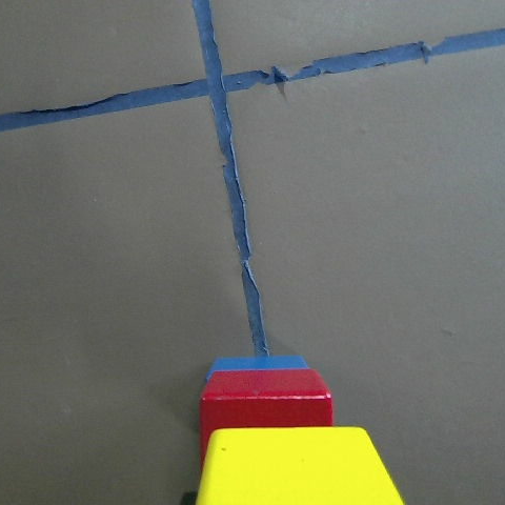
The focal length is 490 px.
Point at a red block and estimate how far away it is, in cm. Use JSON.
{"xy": [243, 399], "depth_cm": 18.2}
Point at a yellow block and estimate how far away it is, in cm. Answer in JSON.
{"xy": [325, 465], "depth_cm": 13.7}
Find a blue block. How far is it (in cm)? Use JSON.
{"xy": [260, 362], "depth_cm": 25.9}
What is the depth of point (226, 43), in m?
0.289
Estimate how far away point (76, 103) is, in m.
0.286
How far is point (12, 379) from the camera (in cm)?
27.7
